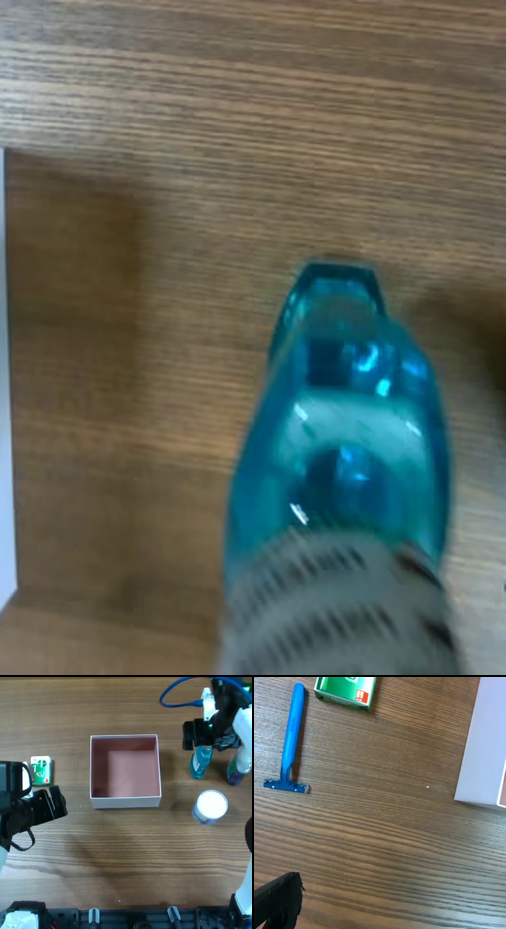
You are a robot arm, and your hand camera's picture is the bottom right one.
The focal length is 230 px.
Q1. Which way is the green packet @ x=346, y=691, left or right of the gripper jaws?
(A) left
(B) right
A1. (A)

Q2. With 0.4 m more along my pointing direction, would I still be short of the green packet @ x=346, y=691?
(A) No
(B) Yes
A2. (A)

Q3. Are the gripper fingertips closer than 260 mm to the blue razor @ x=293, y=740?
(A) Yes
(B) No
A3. (A)

